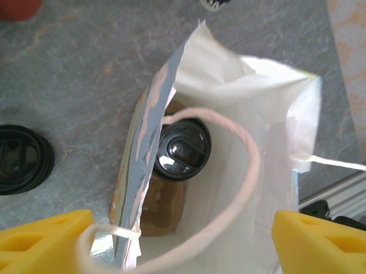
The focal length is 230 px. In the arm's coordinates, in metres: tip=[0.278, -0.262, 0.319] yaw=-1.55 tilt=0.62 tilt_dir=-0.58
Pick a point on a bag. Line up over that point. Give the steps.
Bag: pixel (269, 114)
Where the gripper would land: (116, 167)
Offset right in the image ≈ 0.121 m
Offset up in the image ≈ 0.061 m
Image right, in the arm's axes = (cos(yaw), sin(yaw)) = (cos(-1.55), sin(-1.55)) = (0.021, -1.000)
Image up, in the arm's axes = (-sin(yaw), cos(yaw)) = (1.000, 0.021)
Move = offset right · image right + offset up · image up = 0.121 · (0.021, -1.000) + 0.061 · (1.000, 0.021) = (0.064, -0.120) m
Target = tip + move = (0.278, -0.262) + (0.064, -0.120) = (0.342, -0.382) m
Length of the move = √(0.064² + (-0.120)²) = 0.136 m
Lined up already (within 0.02 m)? 0.136 ≥ 0.02, so no
